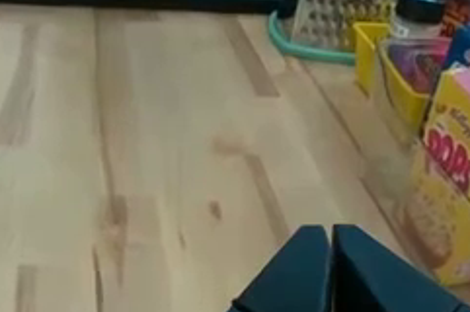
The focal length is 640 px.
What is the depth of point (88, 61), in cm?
61.0
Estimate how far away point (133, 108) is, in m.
0.549
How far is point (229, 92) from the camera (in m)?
0.599
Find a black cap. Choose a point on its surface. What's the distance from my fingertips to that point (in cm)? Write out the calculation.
Where the fingertips would meet: pixel (344, 261), depth ≈ 10.9 cm
Black cap: pixel (422, 8), depth ≈ 56.8 cm
Ahead = object depth − fingertip depth = 56.8 − 10.9 = 45.9 cm
Right of the fingertips ≈ 11.4 cm
Down from the fingertips ≈ -14.7 cm
Total distance = √(ahead² + right² + down²) = √(45.9² + 11.4² + (-14.7)²) = 49.5 cm
